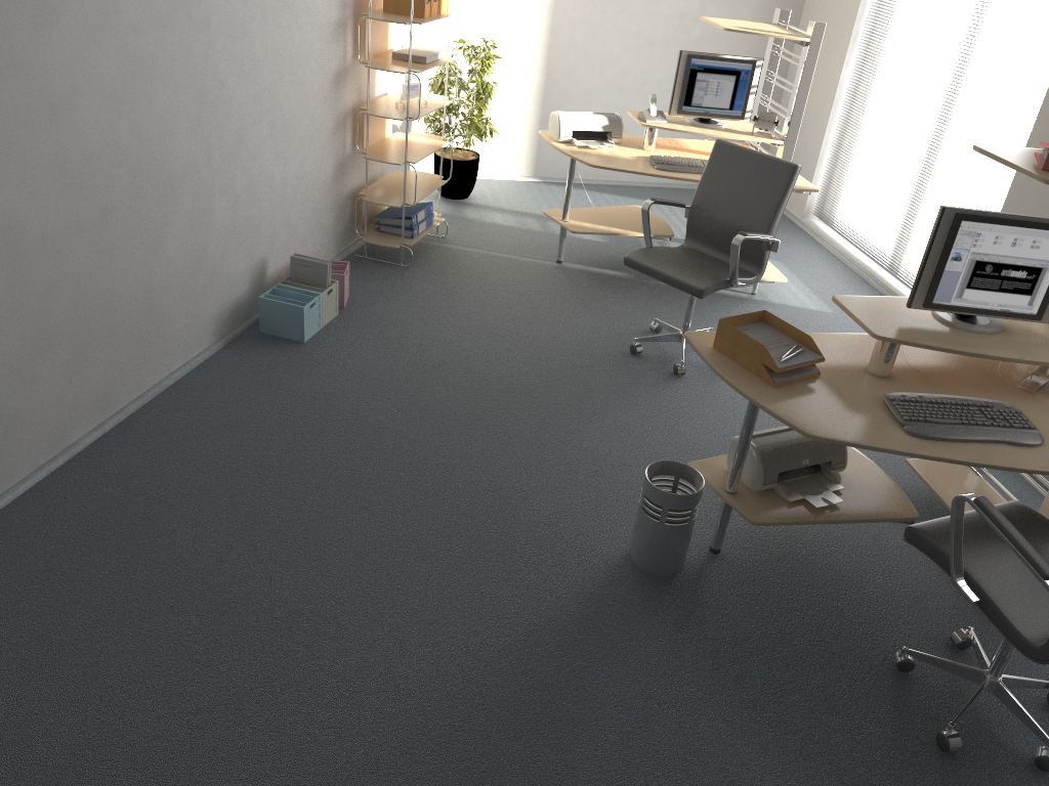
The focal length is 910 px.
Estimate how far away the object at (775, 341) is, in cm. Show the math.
Opposite edges: (718, 323), (824, 359)
Physical size ≈ 38.8 cm
Apparent size = √((824 - 718)² + (359 - 323)²) = 112 px
Depth = focal length × physical size / apparent size = 910 × 38.8 / 112 = 315.2 cm
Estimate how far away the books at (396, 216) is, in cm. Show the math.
Opposite edges: (375, 220), (433, 212)
Physical size ≈ 35.8 cm
Apparent size = √((433 - 375)² + (220 - 212)²) = 59 px
Depth = focal length × physical size / apparent size = 910 × 35.8 / 59 = 552.2 cm
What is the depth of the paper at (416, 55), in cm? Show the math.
Opposite edges: (392, 52), (441, 57)
Physical size ≈ 28.6 cm
Apparent size = √((441 - 392)² + (57 - 52)²) = 49 px
Depth = focal length × physical size / apparent size = 910 × 28.6 / 49 = 531.1 cm
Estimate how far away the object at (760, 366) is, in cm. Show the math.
Opposite edges: (712, 347), (818, 375)
Physical size ≈ 38.3 cm
Apparent size = √((818 - 712)² + (375 - 347)²) = 110 px
Depth = focal length × physical size / apparent size = 910 × 38.3 / 110 = 316.8 cm
